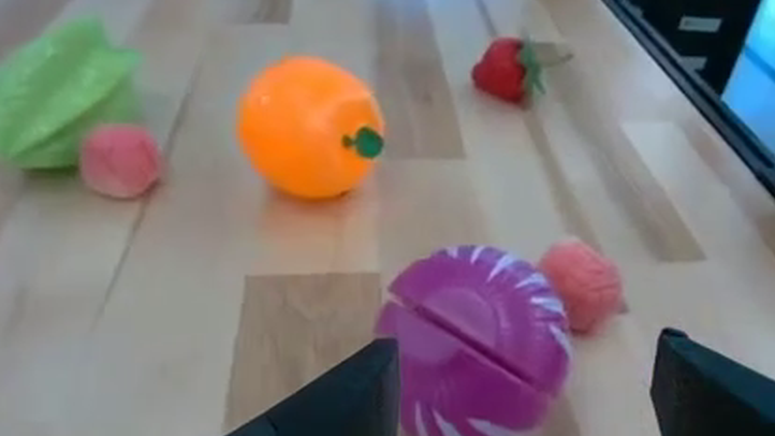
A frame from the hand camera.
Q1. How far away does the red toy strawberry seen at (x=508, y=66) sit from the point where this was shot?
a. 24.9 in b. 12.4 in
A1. b.

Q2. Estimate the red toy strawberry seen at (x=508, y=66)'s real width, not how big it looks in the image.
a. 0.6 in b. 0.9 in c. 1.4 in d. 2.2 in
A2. c.

